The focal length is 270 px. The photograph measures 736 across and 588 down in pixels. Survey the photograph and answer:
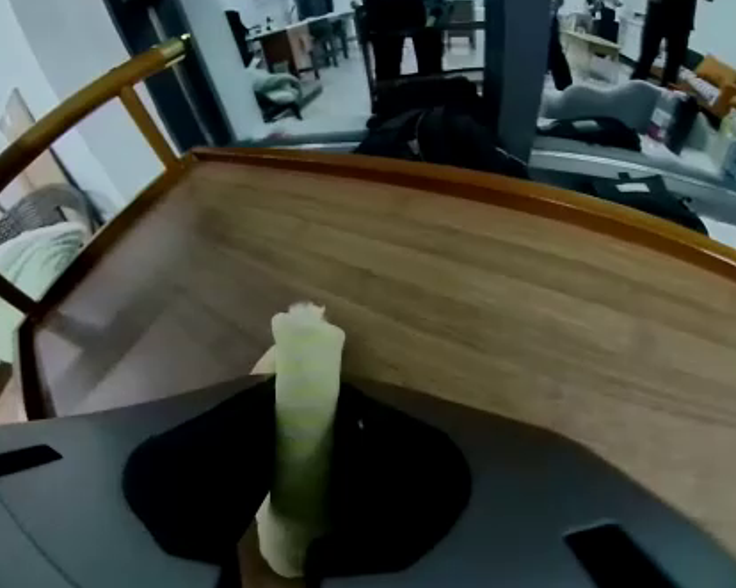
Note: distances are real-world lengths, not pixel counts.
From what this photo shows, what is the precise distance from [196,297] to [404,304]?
0.12m

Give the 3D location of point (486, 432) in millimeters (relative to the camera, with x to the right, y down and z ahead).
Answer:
(46, 53, 100)

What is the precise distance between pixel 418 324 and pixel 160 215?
0.24 metres

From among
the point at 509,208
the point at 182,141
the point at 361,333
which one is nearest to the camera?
the point at 361,333

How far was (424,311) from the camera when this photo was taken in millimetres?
127

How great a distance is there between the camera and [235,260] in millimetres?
158

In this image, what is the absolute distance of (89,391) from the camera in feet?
0.37

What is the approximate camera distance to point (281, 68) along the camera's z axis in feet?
7.92

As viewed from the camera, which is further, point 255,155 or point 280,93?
point 280,93

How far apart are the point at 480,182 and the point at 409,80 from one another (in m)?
0.69

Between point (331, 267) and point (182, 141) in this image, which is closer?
point (331, 267)

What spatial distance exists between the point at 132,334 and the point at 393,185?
0.664 feet

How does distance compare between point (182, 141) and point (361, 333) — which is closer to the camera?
point (361, 333)

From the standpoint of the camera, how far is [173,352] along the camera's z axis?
128 millimetres

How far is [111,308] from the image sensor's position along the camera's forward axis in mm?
148

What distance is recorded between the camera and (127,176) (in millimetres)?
503

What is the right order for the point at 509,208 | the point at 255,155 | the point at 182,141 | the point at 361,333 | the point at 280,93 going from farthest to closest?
the point at 280,93 > the point at 182,141 > the point at 255,155 > the point at 509,208 > the point at 361,333

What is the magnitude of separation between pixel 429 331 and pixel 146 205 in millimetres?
293

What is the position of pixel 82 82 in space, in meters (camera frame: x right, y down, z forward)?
(-0.653, -0.484, 0.277)

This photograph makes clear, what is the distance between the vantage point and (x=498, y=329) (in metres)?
0.12

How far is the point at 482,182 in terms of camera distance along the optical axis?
0.477ft

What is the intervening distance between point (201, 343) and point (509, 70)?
56.0 centimetres

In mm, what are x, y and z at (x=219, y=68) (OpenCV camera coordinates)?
(-495, -800, 644)
